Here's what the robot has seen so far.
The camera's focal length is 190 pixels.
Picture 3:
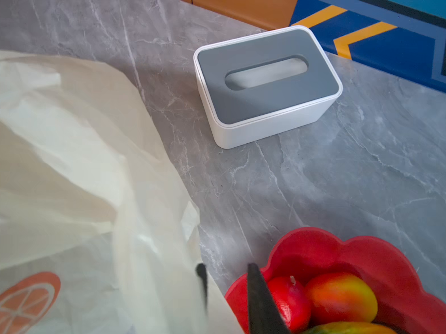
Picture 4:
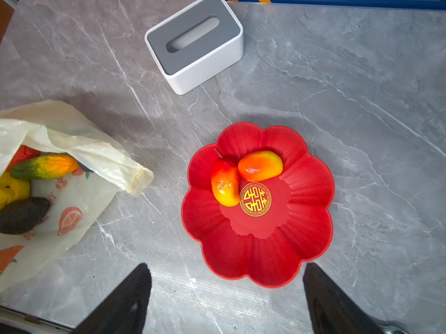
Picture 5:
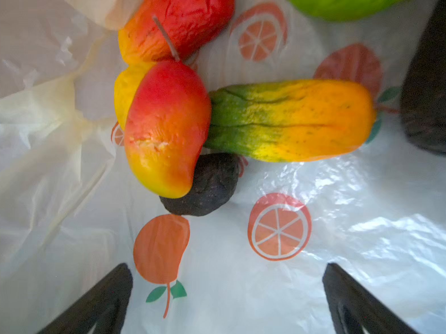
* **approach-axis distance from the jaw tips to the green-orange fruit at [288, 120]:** 1.7 in
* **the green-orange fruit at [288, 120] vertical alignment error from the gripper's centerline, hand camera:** Up: 2.4 in
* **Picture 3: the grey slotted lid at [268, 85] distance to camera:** 9.8 in
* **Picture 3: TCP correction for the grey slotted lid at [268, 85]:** Right: 2.1 in, then up: 2.4 in
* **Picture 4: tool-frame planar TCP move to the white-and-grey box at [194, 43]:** Left: 2.5 in, then up: 4.6 in
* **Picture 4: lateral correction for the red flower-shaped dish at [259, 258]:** Right
